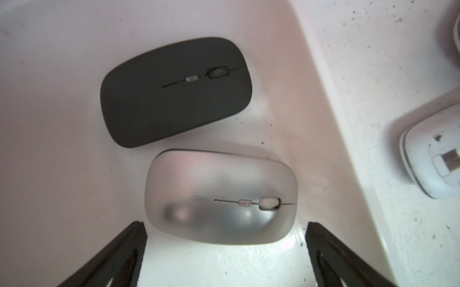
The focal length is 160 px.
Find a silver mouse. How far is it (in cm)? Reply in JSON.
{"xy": [221, 198], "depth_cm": 10.6}
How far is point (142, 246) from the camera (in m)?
0.092
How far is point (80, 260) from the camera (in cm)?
12.2
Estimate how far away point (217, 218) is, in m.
0.105
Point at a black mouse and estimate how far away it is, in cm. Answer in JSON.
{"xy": [184, 85], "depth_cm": 11.0}
